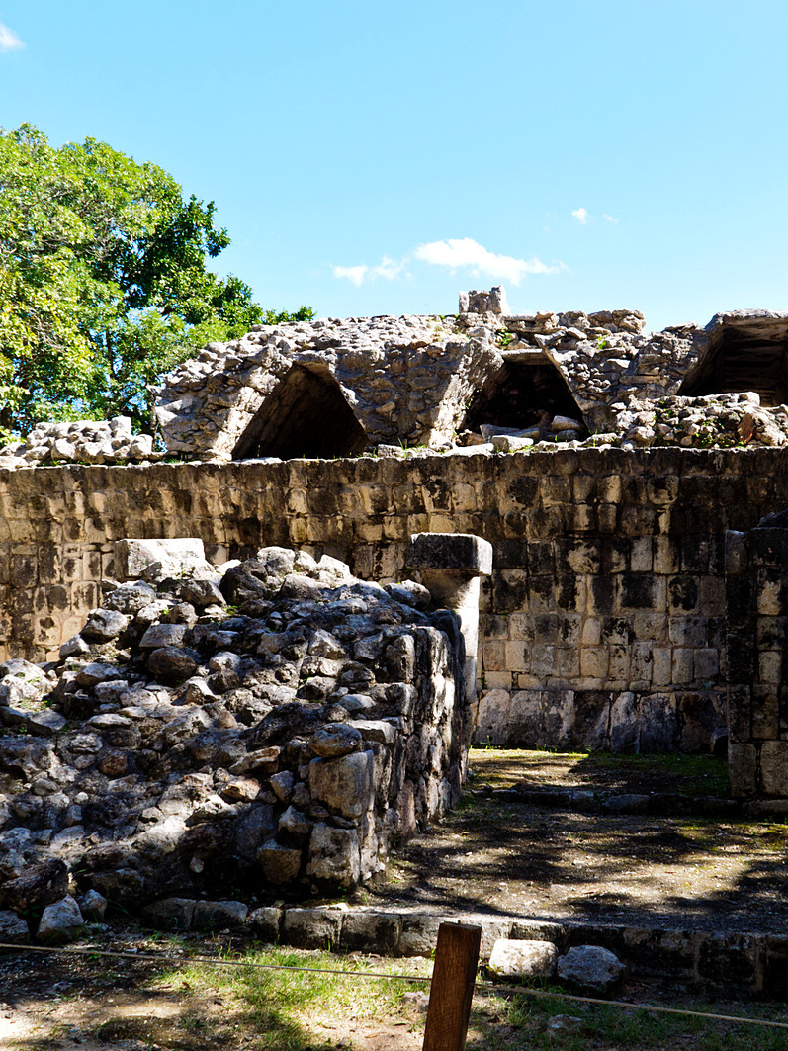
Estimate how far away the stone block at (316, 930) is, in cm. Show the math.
Endpoints: (281, 928), (341, 927)
True span ≈ 25.7 cm
Apparent span = √((341 - 281)² + (928 - 927)²) = 60 px
Focal length ≈ 910 px
Distance from the camera = focal length · true span / apparent span = 910 · 25.7 / 60 = 389.8 cm
